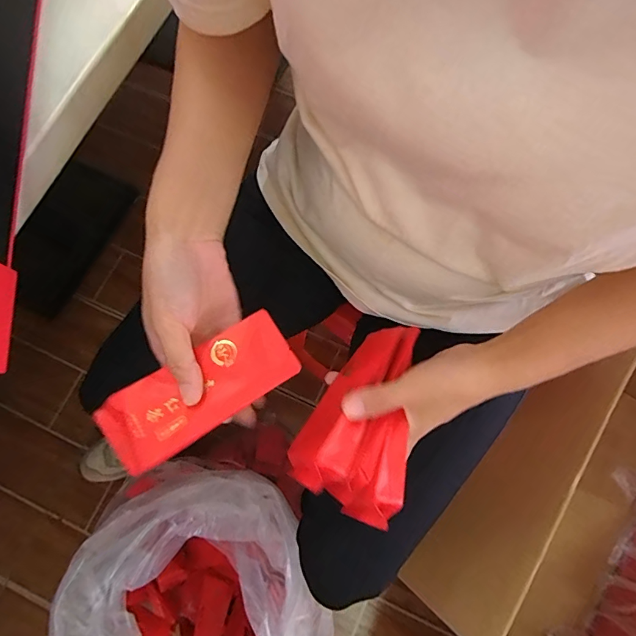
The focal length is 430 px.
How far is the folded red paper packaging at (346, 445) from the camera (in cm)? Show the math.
Edges: (397, 326), (376, 529)
Actual size: about 15.9 cm
Apparent size = sqrt((397 - 376)^2 + (529 - 326)^2) = 204 px
Depth = focal length * actual size / apparent size = 430 * 15.9 / 204 = 33.5 cm
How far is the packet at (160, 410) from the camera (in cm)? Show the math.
Edges: (109, 446), (286, 340)
Actual size: about 14.7 cm
Apparent size = sqrt((286 - 109)^2 + (446 - 340)^2) = 206 px
Depth = focal length * actual size / apparent size = 430 * 14.7 / 206 = 30.7 cm
